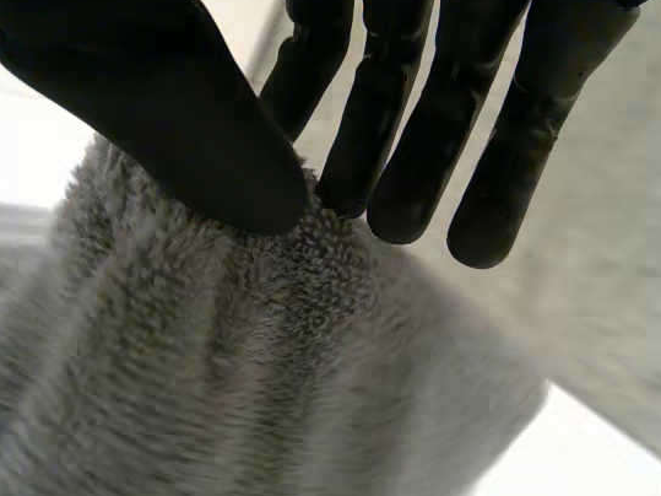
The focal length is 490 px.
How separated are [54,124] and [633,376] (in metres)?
0.725

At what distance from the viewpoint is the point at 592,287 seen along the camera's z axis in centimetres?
56.4

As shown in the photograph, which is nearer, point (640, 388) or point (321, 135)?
point (640, 388)

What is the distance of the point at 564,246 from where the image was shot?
0.583 metres

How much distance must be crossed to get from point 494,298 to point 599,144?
0.730 feet

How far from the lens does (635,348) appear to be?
1.764 ft

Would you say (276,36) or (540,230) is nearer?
(540,230)

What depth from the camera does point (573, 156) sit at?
0.580 metres

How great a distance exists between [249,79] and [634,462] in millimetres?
811

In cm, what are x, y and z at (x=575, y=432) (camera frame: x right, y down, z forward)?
(24.9, 18.8, 48.6)

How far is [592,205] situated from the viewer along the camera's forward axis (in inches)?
22.32

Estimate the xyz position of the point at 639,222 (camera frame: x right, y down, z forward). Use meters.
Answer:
(0.347, -0.028, 0.540)

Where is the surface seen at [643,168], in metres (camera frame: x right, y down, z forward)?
(0.350, -0.089, 0.539)

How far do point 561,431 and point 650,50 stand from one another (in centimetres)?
42.6

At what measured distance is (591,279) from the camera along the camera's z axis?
0.565 m

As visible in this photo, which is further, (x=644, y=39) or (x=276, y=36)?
(x=276, y=36)

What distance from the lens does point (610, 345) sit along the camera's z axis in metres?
0.553

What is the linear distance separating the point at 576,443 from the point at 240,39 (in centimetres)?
77.2

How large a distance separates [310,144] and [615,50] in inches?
17.47

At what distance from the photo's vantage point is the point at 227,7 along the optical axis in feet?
2.582

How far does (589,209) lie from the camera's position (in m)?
0.569
